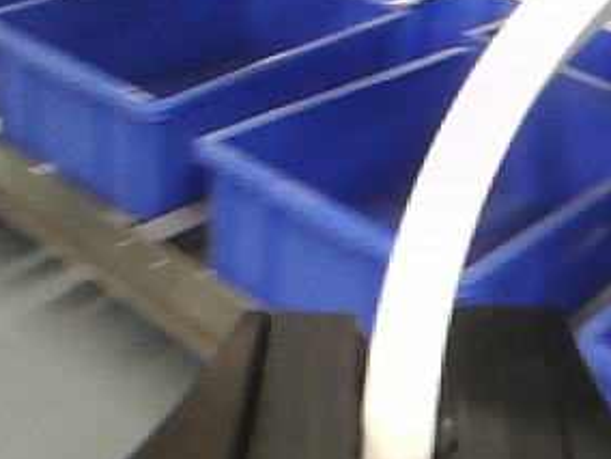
- What's the depth of the surface at (199, 33) in this frame? No need to be exact.
- It's 1.7 metres away.
- How far into the scene is the surface at (104, 22), counting from the camera? No need to be exact.
- 1.5 metres from the camera.
- What's the distance to the surface at (91, 57) from the camera position? No need to be exact.
- Close to 1.5 metres.
- From this vantage point, how far off is the surface at (366, 406)? No need to be exact.
- 0.1 metres or so.
- Quick one: depth of the surface at (80, 145)? No need to be exact.
- 1.3 metres, roughly.
